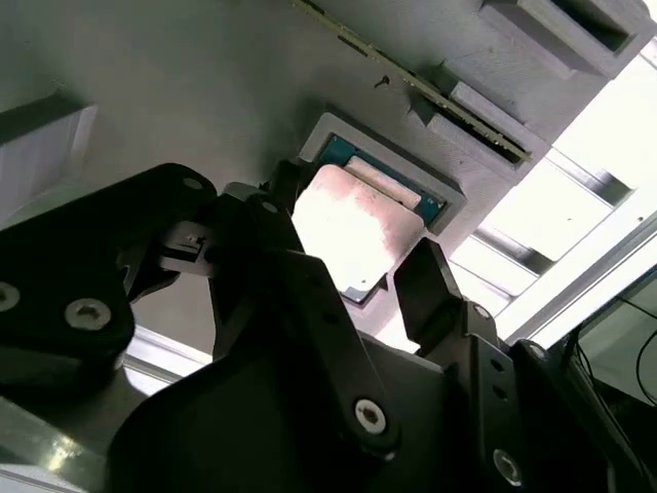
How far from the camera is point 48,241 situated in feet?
0.235

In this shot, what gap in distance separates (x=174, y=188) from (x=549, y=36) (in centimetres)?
10.5

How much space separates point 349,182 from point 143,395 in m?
0.090

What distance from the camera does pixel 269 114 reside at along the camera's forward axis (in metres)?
0.139

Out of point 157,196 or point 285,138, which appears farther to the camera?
point 285,138

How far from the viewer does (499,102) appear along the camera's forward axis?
0.134 m

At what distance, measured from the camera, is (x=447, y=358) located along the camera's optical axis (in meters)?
0.104

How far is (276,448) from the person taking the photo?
2.38 inches

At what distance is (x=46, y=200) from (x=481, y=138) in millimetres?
161

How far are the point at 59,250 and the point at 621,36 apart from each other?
0.452 feet

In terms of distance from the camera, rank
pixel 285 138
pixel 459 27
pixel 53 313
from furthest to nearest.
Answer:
1. pixel 285 138
2. pixel 459 27
3. pixel 53 313

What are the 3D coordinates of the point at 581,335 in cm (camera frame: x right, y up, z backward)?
(70.7, -25.6, -112.0)

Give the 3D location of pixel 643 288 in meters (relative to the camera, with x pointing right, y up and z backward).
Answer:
(0.804, -0.114, -1.022)

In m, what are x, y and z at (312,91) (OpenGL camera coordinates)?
(-0.005, 0.050, -0.134)

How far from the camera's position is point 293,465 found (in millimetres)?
59

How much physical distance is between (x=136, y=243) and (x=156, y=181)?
2.4 centimetres

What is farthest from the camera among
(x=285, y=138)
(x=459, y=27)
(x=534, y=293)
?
(x=534, y=293)

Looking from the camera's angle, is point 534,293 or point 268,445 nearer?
point 268,445

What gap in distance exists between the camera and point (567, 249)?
6.73 inches

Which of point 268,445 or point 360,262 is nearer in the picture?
point 268,445

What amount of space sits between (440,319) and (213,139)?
0.321ft

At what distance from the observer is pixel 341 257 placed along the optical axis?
15.0cm

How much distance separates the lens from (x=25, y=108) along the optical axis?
0.393 ft
